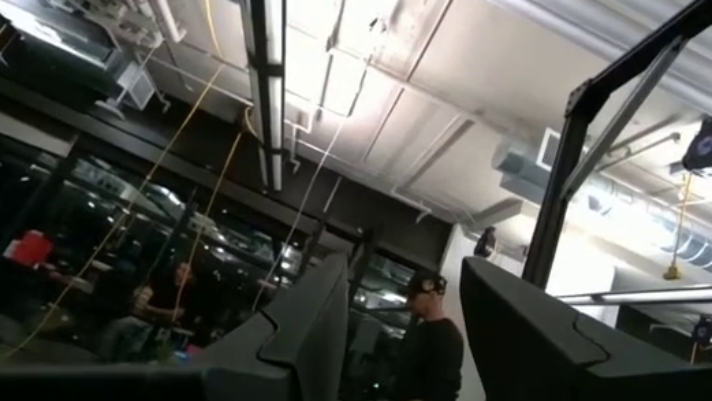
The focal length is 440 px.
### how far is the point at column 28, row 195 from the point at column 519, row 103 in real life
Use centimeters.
479.5

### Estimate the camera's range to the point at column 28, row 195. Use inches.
180.9

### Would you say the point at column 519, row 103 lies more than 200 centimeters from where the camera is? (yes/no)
yes

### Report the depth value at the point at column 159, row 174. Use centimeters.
473.4

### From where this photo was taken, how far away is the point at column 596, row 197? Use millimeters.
2961

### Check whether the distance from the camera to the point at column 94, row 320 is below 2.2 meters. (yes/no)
no

